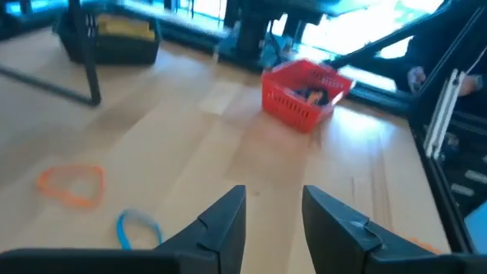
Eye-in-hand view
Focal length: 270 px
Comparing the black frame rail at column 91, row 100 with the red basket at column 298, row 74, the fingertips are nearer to the black frame rail.
